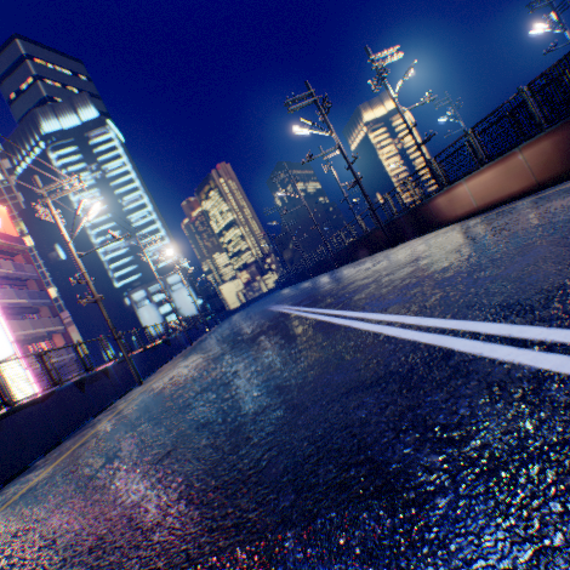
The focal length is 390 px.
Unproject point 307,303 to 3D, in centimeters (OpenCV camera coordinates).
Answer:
(84, 62, 1350)

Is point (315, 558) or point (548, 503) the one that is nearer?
point (548, 503)

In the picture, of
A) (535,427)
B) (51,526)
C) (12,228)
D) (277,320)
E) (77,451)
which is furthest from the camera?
(12,228)

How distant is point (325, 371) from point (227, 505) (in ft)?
6.01

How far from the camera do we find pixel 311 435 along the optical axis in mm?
2723

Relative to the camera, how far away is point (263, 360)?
676 centimetres

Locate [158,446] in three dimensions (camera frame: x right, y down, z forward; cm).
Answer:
(-143, 185, 482)

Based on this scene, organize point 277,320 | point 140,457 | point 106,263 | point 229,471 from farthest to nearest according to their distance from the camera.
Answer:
point 106,263, point 277,320, point 140,457, point 229,471

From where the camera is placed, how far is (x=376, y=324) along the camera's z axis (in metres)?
4.88

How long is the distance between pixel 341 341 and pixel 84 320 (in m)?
86.3

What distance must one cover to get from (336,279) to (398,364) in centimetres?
1543

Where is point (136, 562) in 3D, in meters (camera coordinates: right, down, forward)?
(-0.81, 1.55, 2.40)

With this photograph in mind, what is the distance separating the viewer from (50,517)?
4383mm

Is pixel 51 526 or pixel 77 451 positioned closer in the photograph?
pixel 51 526

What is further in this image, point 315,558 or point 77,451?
point 77,451

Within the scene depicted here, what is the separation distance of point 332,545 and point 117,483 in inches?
133

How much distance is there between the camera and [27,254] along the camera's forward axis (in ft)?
146

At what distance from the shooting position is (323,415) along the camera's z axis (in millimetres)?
2958

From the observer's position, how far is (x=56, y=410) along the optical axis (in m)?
11.7

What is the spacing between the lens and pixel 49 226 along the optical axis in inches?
3210

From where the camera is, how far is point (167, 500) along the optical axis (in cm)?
304

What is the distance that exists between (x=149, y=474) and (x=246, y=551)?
2.35 meters

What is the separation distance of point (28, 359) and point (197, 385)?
3376 cm
